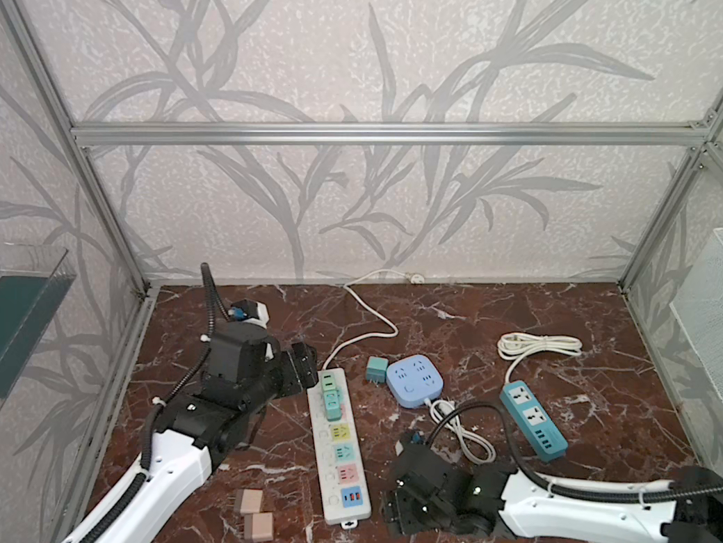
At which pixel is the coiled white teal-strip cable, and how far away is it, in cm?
(511, 344), 110.1 cm
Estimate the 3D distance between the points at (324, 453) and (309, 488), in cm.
6.6
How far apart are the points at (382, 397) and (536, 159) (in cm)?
58.0
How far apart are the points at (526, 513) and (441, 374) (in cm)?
50.6
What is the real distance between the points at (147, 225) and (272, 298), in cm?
32.2
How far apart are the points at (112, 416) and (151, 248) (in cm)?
40.4
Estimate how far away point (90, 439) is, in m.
1.039
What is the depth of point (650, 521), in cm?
46.8
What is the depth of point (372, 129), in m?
0.982
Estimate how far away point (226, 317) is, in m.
0.701
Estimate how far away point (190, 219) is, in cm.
115.1
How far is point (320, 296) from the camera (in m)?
1.226
